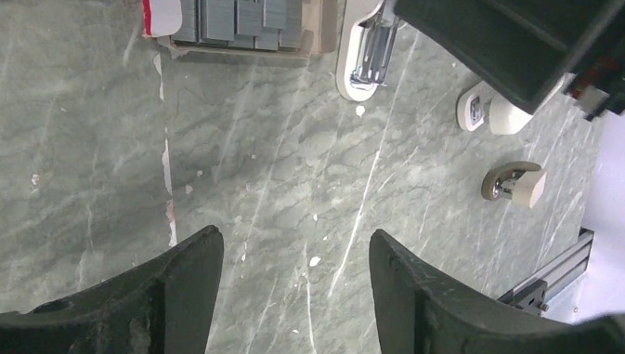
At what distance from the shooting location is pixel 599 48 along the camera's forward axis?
0.144 metres

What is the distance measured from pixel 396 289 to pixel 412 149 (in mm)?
192

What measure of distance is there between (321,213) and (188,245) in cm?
12.9

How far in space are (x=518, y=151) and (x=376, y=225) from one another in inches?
8.06

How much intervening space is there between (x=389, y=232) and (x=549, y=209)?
306 mm

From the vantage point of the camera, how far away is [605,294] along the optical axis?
0.639m

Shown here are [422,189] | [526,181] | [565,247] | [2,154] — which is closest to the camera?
[2,154]

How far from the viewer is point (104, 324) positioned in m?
0.063

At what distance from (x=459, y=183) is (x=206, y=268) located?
26.3cm

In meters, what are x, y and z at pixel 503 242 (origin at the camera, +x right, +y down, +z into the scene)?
(0.203, 0.070, 0.423)

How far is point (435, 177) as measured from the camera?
1.015 feet

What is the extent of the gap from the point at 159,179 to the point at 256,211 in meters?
0.055

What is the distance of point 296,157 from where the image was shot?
0.219 metres

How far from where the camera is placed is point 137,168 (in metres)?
0.166

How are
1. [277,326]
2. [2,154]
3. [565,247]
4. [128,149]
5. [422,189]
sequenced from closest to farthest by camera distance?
[2,154], [128,149], [277,326], [422,189], [565,247]

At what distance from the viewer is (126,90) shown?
0.157m

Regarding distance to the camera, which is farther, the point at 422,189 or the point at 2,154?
the point at 422,189

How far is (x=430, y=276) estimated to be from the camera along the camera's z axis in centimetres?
9.6

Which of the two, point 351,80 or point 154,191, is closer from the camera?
point 154,191

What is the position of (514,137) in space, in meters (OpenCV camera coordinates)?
(0.192, -0.038, 0.379)

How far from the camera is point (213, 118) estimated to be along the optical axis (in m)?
0.183

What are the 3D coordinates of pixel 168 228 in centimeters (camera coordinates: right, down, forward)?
(-6.5, 2.3, 18.0)

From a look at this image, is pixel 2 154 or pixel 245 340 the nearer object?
pixel 2 154
